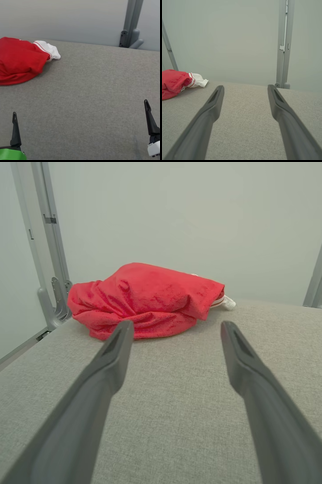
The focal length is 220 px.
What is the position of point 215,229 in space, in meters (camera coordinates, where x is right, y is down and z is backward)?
(0.184, -0.319, -0.728)

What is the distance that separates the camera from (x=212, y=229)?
2.397ft

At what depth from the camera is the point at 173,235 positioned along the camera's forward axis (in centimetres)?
77.7

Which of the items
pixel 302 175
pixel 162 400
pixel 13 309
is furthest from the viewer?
pixel 13 309

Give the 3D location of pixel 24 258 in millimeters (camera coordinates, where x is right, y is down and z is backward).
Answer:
(-487, -230, -782)

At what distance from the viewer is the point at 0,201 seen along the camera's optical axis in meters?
0.659

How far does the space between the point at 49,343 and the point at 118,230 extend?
1.960ft

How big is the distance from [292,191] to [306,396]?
25.34 inches

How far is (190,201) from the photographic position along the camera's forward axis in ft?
2.320

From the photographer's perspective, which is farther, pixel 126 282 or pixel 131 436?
pixel 126 282

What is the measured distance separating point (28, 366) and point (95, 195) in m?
0.701

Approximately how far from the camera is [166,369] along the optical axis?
29.2 cm

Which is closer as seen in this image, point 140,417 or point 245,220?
point 140,417

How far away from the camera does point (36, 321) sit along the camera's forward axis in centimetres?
88.8

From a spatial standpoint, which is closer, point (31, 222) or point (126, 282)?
point (126, 282)

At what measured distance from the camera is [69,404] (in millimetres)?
64

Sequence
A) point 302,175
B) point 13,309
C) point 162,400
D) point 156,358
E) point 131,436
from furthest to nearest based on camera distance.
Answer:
point 13,309 > point 302,175 > point 156,358 > point 162,400 > point 131,436

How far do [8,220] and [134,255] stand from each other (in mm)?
426

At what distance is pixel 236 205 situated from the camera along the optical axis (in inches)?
26.59

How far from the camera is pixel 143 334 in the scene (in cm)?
33.9

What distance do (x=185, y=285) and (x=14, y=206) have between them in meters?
0.720

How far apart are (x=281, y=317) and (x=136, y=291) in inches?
11.08

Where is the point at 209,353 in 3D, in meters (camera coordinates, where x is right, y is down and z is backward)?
(0.071, 0.044, -0.316)
